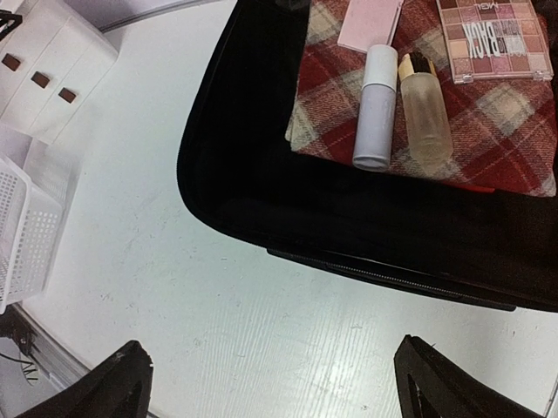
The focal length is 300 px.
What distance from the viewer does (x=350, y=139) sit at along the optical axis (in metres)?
0.251

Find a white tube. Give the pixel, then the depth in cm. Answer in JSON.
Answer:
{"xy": [377, 104], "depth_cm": 22.7}

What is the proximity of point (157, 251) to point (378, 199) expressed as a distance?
291mm

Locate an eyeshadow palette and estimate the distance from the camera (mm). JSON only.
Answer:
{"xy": [493, 38], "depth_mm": 191}

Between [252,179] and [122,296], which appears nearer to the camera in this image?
[252,179]

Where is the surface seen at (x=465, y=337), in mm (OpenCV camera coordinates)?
(198, 131, 246)

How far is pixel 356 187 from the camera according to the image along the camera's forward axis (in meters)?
0.274

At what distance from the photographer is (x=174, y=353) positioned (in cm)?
34.7

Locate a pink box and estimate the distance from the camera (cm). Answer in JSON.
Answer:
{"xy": [370, 22], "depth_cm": 24.2}

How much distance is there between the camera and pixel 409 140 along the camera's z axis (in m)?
0.223

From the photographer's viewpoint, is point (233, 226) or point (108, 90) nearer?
point (233, 226)

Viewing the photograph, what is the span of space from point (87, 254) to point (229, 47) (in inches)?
15.57

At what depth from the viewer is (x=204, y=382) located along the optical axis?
32.6cm

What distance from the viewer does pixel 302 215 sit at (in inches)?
9.56

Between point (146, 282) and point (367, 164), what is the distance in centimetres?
32.4

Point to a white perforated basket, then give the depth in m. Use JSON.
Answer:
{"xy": [22, 226], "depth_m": 0.367}

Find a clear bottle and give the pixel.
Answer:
(425, 114)

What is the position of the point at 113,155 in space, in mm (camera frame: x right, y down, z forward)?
(-273, -94, 460)

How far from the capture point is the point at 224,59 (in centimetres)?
28.0

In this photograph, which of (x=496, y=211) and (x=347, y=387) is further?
(x=347, y=387)

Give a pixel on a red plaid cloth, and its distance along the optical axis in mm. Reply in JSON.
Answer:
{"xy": [488, 131], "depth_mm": 199}

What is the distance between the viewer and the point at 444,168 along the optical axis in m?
0.218

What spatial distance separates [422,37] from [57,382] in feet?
2.501
